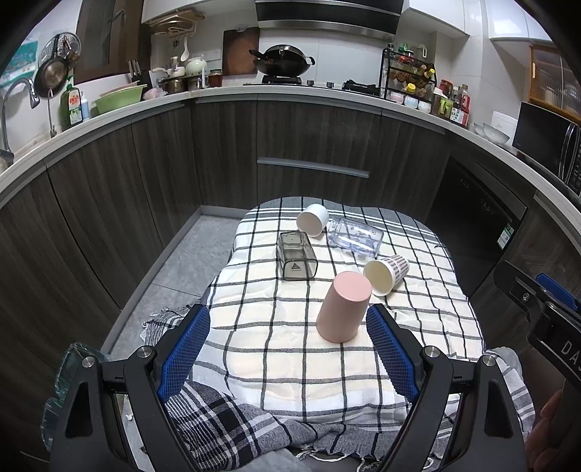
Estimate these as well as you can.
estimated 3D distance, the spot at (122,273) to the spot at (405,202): 144cm
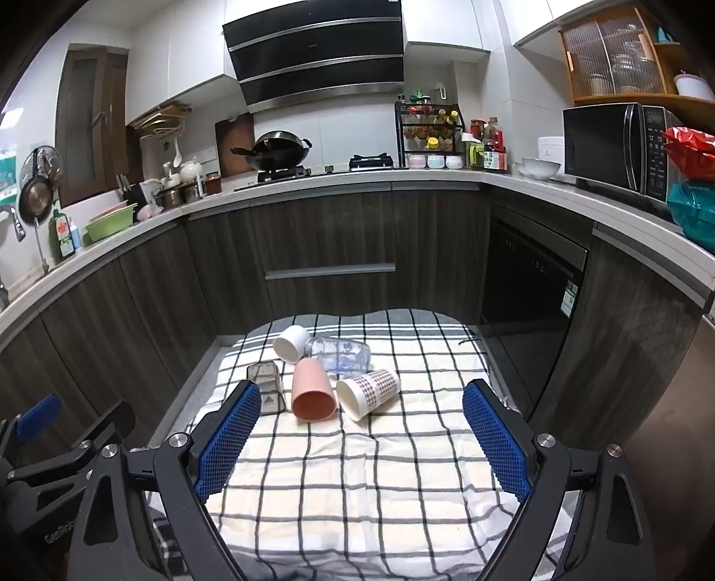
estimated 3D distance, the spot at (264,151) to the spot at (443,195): 82cm
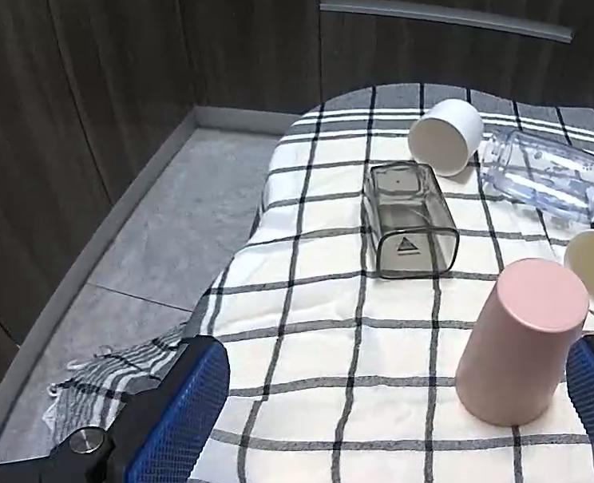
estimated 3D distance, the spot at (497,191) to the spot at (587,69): 74cm
